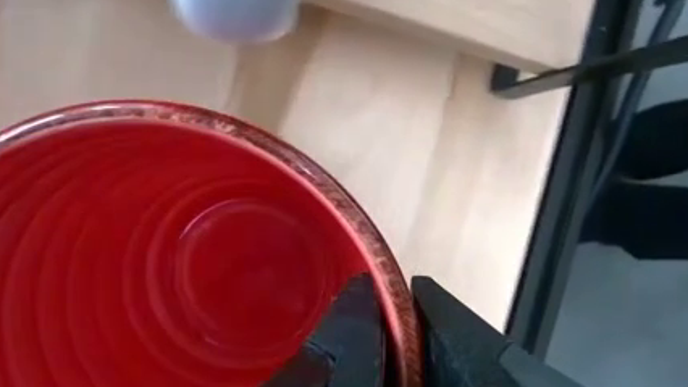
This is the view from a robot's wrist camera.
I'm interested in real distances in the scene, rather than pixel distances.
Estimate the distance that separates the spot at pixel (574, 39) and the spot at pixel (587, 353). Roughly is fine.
47 inches
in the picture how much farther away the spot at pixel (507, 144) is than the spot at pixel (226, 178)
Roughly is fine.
3 inches
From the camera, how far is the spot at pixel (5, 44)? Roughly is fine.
7 inches
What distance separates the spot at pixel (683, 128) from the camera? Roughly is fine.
33 inches
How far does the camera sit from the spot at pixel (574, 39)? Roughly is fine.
7 inches
